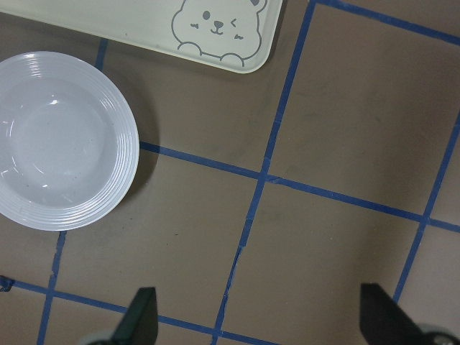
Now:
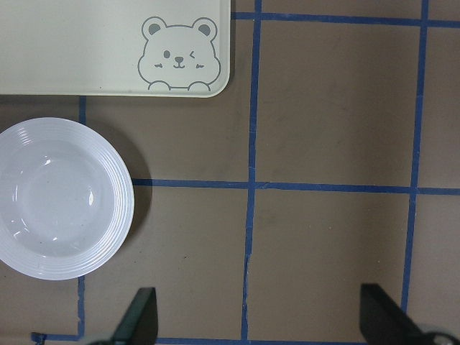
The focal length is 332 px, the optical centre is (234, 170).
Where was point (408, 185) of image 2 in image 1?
[421, 213]
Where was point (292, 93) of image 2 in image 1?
[329, 90]
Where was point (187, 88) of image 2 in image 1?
[220, 58]
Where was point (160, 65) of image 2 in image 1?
[196, 26]
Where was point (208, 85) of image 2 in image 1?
[243, 60]
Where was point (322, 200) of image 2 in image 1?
[330, 209]
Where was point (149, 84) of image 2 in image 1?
[179, 43]
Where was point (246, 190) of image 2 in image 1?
[255, 181]
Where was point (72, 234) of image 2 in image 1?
[63, 185]
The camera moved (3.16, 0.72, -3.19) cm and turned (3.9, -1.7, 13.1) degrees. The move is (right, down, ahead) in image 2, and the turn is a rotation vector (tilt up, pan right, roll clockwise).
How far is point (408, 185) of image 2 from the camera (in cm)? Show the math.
Match in image 1: (421, 213)
Lens distortion: small
With the camera's turn undone = (421, 213) rotated by (-3.9, 1.7, -13.1) degrees = (443, 191)
Parallax in x = 443 − 408 = 35 px
Pixels from centre = 443 − 234 = 209 px
Depth = (focal length × move right − pixels from centre × move ahead) ÷ parallax = (332 × 3.16 − 209 × (-3.19)) ÷ 35 = (1049.12 − (-666.71)) ÷ 35 = 1715.83 ÷ 35 = 49.0 cm
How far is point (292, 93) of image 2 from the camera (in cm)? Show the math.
Match in image 1: (329, 90)
Lens distortion: small
With the camera's turn undone = (329, 90) rotated by (-3.9, 1.7, -13.1) degrees = (320, 93)
Parallax in x = 320 − 292 = 28 px
Pixels from centre = 320 − 234 = 86 px
Depth = (focal length × move right − pixels from centre × move ahead) ÷ parallax = (332 × 3.16 − 86 × (-3.19)) ÷ 28 = (1049.12 − (-274.34)) ÷ 28 = 1323.46 ÷ 28 = 47.3 cm
